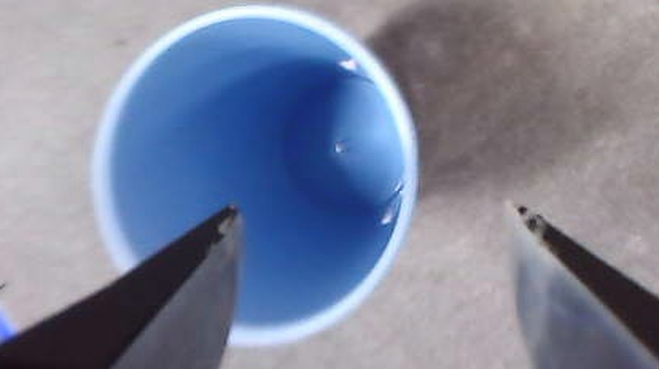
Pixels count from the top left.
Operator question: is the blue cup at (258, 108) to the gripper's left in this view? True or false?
True
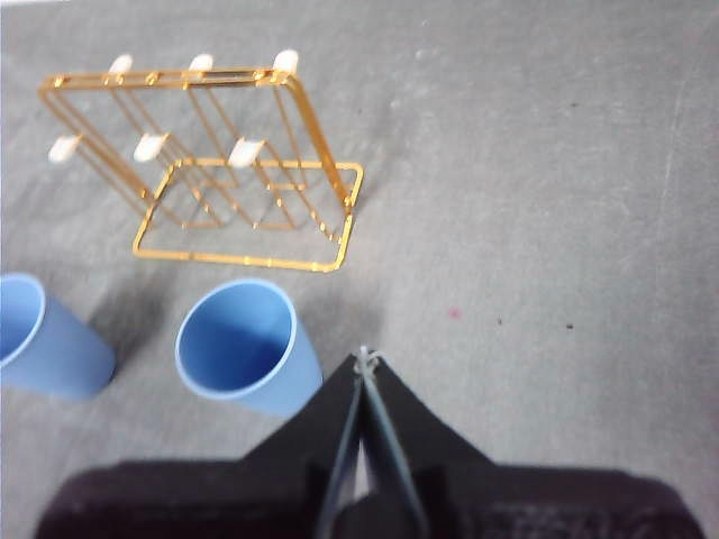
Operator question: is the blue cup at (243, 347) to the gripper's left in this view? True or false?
True
